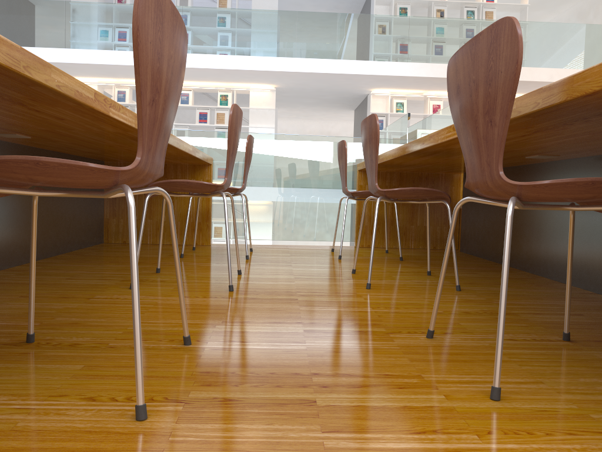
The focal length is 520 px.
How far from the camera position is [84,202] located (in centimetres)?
319

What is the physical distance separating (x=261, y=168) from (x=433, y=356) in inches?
107

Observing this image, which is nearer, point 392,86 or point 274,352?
point 274,352

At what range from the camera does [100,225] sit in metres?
3.50

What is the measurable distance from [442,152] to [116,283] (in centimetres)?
141

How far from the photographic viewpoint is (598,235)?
6.88ft

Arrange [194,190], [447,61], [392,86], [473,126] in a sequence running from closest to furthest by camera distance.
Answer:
[473,126], [194,190], [447,61], [392,86]

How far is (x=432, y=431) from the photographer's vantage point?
80 cm

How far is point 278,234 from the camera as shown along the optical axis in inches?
149

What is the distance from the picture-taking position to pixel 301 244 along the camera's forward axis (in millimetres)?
13819

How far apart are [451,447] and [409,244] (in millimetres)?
3121

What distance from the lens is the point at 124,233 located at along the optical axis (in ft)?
11.7

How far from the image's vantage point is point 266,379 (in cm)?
101

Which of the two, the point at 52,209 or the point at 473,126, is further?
the point at 52,209

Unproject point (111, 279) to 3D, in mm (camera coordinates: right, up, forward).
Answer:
(-765, -215, 2105)

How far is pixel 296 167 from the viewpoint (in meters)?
3.77

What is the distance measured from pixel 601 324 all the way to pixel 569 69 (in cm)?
823

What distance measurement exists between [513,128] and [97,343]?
3.95 feet

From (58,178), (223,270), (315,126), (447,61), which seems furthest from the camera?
(315,126)

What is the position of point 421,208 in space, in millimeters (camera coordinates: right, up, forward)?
(881, 131, 3801)

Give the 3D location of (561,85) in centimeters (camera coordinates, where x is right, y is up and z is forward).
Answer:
(52, 28, 105)

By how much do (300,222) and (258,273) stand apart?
145 centimetres

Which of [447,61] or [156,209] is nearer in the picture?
[156,209]
